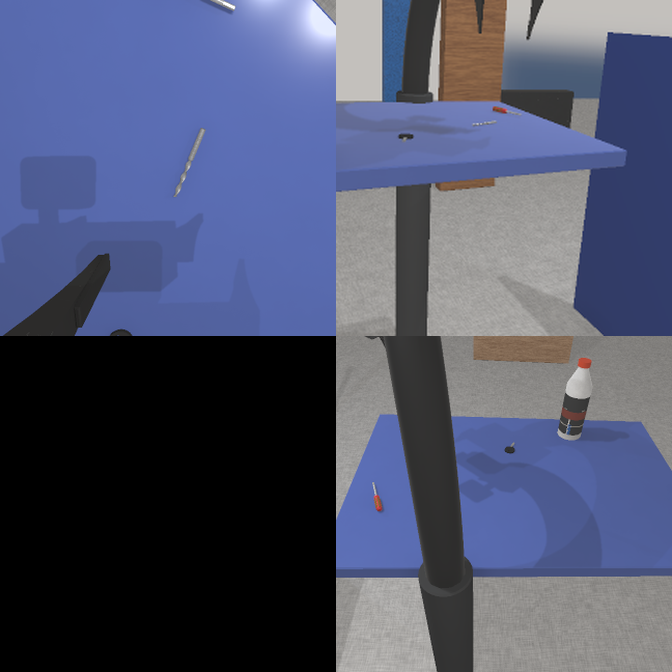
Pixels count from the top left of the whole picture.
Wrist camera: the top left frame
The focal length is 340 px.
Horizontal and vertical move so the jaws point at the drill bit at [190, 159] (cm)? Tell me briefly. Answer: About 1.7 cm to the left and 0.7 cm up.
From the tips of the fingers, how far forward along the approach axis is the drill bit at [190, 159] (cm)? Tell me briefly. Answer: I'd say 17.1 cm.
